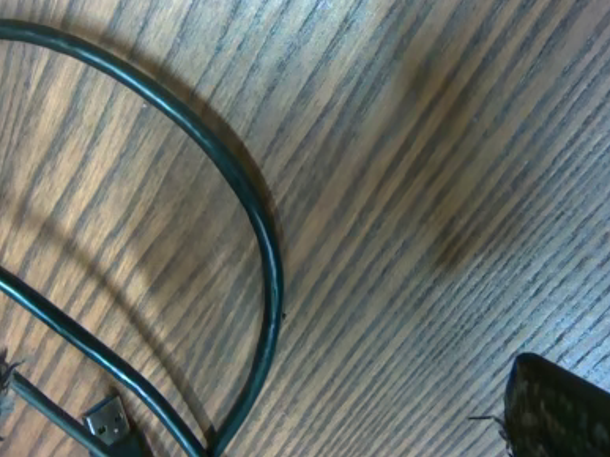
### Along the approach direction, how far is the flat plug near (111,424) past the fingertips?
1.8 inches

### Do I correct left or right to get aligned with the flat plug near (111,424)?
Left

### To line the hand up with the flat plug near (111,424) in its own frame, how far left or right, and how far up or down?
Left by 1.9 inches, down by 2.6 inches

